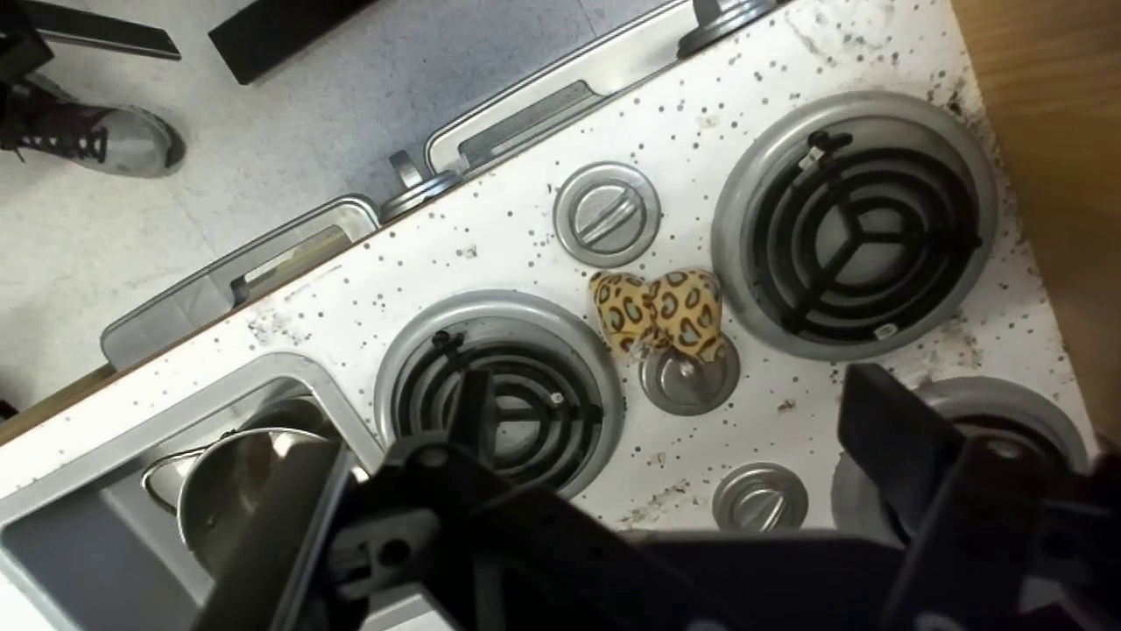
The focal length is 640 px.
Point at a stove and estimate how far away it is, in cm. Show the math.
Pixel: (504, 331)
Endpoints: (391, 346), (621, 421)
Span in the image = √((621 − 391)² + (421 − 346)²) = 242 px
Physical span ≈ 12.9 cm
Depth = focal length × physical span / span in the image = 640 × 12.9 / 242 = 34.1 cm
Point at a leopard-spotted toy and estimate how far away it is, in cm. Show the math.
Pixel: (659, 314)
Endpoints: (600, 319), (722, 314)
Span in the image = √((722 − 600)² + (319 − 314)²) = 122 px
Physical span ≈ 5.7 cm
Depth = focal length × physical span / span in the image = 640 × 5.7 / 122 = 29.9 cm
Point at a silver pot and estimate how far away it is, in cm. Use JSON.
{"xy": [212, 509], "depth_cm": 40.8}
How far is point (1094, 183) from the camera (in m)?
0.257
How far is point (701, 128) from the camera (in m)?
0.307
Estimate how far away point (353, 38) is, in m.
0.805
